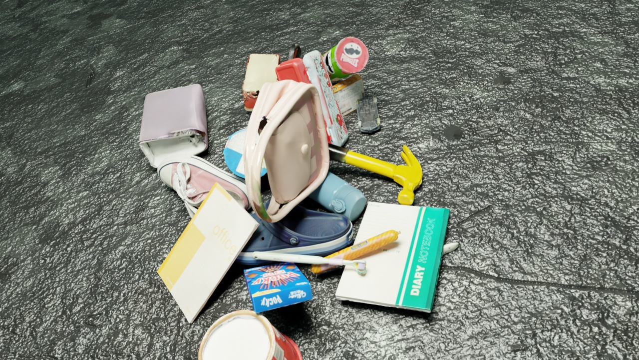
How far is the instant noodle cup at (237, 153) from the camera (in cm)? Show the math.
Opposite edges: (237, 131), (260, 176)
Actual size across the view ≈ 10.3 cm
Apparent size = √((260 - 237)² + (176 - 131)²) = 51 px
Focal length ≈ 460 px
Distance = focal length × actual size / apparent size = 460 × 10.3 / 51 = 92.9 cm
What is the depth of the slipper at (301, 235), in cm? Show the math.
Opposite edges: (237, 256), (351, 240)
Actual size across the view ≈ 20.1 cm
Apparent size = √((351 - 237)² + (256 - 240)²) = 115 px
Distance = focal length × actual size / apparent size = 460 × 20.1 / 115 = 80.4 cm
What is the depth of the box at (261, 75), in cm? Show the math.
Opposite edges: (257, 53), (249, 112)
Actual size across the view ≈ 14.6 cm
Apparent size = √((257 - 249)² + (112 - 53)²) = 60 px
Distance = focal length × actual size / apparent size = 460 × 14.6 / 60 = 111.9 cm
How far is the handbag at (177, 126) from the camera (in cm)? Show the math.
Opposite edges: (156, 91), (156, 168)
Actual size across the view ≈ 18.1 cm
Apparent size = 168 - 91 = 77 px
Distance = focal length × actual size / apparent size = 460 × 18.1 / 77 = 108.1 cm
